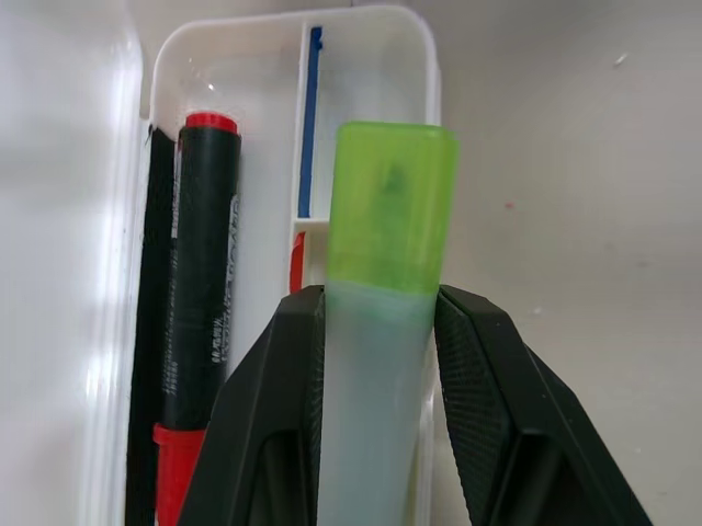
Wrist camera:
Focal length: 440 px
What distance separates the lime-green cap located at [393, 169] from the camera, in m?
0.093 meters
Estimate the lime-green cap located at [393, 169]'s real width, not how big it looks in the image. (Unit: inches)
1.0 inches
